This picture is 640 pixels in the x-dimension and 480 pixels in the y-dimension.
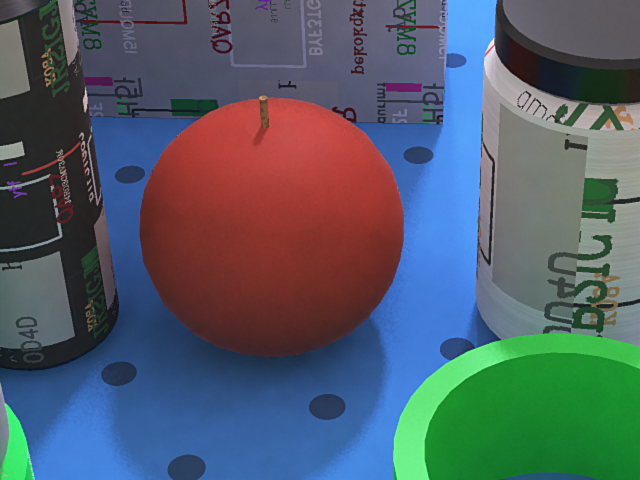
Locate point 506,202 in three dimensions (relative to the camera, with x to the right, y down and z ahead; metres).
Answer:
(0.056, -0.011, 0.457)

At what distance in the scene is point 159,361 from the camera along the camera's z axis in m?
0.50

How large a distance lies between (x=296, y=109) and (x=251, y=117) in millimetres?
15

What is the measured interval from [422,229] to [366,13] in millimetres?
86

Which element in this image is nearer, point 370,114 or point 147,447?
point 147,447

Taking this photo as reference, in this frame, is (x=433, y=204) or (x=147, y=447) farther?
(x=433, y=204)

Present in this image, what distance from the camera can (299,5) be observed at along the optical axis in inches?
22.40

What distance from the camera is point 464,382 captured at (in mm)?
416

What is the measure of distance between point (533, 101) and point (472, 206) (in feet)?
0.42

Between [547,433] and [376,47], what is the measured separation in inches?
7.54

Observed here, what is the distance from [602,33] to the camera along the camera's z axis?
0.42 meters

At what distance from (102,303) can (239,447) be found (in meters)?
0.07

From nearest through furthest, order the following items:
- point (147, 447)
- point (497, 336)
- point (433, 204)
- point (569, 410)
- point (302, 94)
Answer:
point (569, 410) → point (147, 447) → point (497, 336) → point (433, 204) → point (302, 94)

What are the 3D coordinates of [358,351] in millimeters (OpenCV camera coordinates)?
(13, 36, 497)

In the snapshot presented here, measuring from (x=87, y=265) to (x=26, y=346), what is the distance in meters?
0.03

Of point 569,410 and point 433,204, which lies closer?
point 569,410

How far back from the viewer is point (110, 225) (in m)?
0.55

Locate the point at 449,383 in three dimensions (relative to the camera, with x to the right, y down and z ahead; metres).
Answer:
(0.035, 0.039, 0.415)

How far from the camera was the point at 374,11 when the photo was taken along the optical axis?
1.862ft

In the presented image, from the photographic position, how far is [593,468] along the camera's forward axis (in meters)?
0.45

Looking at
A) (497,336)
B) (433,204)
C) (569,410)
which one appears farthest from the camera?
(433,204)

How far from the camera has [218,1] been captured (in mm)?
571

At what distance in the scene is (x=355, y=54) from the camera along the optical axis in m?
0.58
